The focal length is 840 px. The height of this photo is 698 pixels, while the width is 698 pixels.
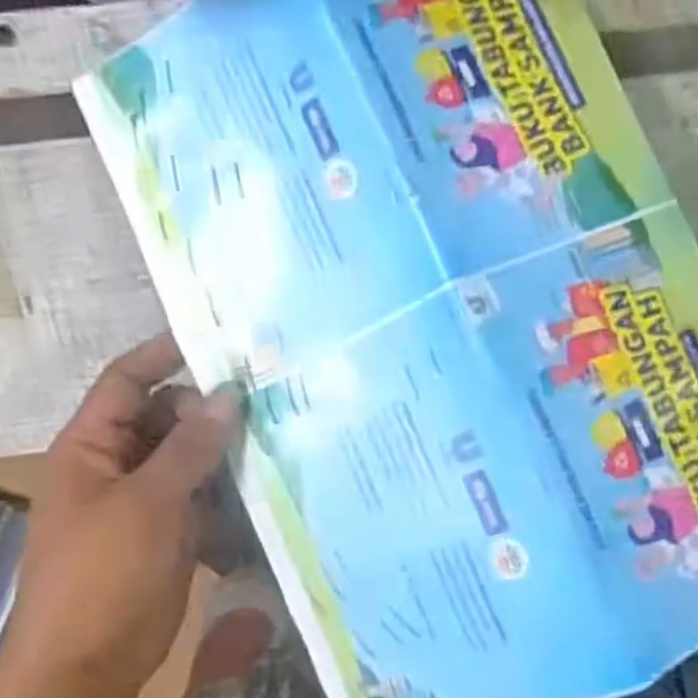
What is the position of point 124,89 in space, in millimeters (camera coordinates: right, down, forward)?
(-93, -108, 362)

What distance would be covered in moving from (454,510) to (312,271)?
0.11 metres

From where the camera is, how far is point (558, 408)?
0.972 ft

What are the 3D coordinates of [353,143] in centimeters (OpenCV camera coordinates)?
(0.2, -7.6, 31.7)

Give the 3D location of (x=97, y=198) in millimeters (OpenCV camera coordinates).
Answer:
(-113, -68, 395)

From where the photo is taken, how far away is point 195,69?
0.35 metres

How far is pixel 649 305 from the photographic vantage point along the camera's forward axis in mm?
320

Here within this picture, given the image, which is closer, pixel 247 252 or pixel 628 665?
pixel 628 665

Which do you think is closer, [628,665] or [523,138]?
[628,665]

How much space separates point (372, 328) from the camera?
320 mm

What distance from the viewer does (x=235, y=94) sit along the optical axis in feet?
1.12

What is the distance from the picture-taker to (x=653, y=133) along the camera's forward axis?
37.7 centimetres

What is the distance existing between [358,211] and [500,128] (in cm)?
6.5

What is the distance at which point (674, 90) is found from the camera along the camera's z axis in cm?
37.0

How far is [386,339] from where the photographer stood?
0.32m

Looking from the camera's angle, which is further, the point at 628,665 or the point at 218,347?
the point at 218,347

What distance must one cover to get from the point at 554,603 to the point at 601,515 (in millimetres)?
35

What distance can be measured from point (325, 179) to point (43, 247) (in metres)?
0.15

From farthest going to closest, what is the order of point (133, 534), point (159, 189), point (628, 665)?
point (159, 189) → point (133, 534) → point (628, 665)

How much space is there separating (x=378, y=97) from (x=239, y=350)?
0.11m

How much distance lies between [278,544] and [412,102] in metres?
0.18

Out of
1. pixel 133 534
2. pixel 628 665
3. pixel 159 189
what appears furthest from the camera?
pixel 159 189

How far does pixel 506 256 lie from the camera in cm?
30.9
